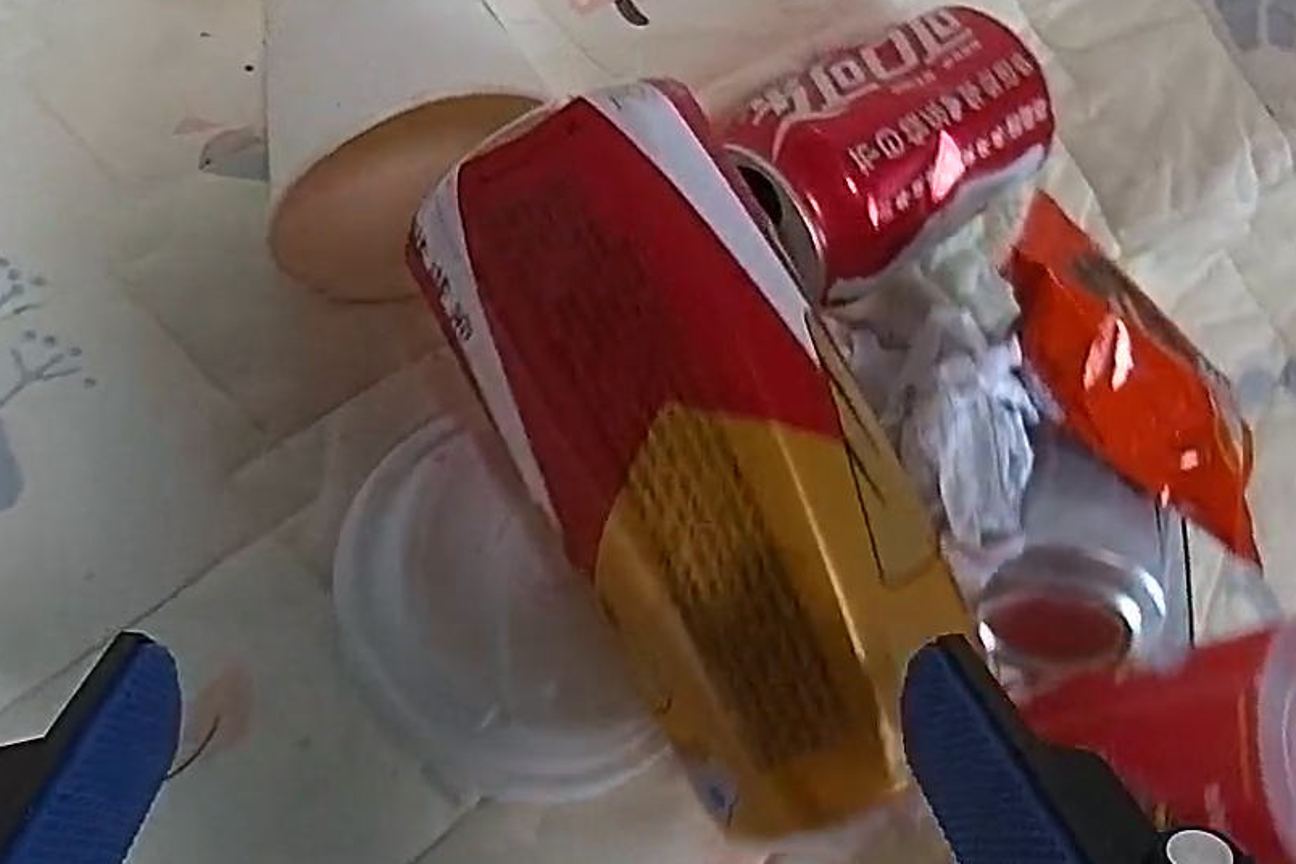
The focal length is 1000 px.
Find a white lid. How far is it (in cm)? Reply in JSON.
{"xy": [484, 655], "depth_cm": 20.9}
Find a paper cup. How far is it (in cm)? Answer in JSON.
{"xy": [394, 73], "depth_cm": 19.7}
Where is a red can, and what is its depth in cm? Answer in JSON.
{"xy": [869, 152], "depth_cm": 24.8}
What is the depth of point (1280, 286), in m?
0.362
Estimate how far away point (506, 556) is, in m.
0.210
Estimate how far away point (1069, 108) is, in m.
0.321
